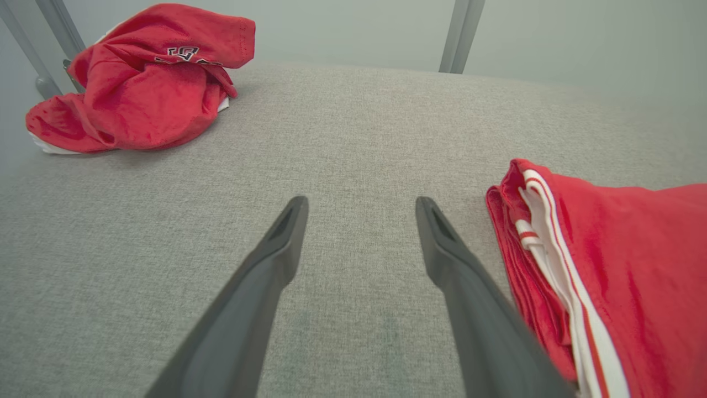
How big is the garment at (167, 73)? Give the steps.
Real size ≈ 19.9 cm
Edges: (62, 149), (245, 18)
Size in pixels = √((245 - 62)² + (149 - 18)²) = 225 px
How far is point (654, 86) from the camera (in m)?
0.68
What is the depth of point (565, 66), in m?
0.67
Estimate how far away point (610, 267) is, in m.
0.15
